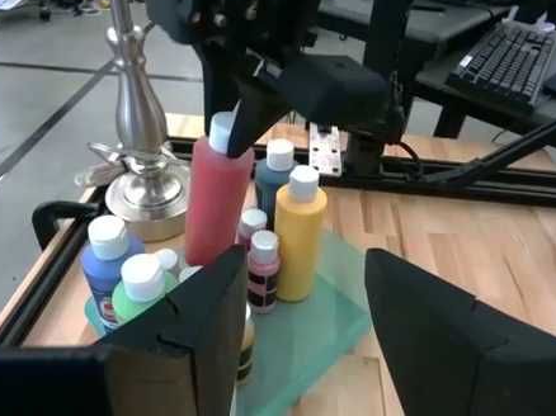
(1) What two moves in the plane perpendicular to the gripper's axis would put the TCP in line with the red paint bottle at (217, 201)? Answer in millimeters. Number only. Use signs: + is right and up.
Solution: [-55, -70]
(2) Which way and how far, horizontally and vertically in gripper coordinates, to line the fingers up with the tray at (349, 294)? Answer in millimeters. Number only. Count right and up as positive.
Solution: [81, -221]
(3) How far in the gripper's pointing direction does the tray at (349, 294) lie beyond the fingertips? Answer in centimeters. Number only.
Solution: 31.4
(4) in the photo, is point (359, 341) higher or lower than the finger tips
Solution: lower
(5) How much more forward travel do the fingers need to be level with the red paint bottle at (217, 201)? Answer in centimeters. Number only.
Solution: 22.6
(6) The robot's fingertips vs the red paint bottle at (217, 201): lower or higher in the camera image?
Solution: lower
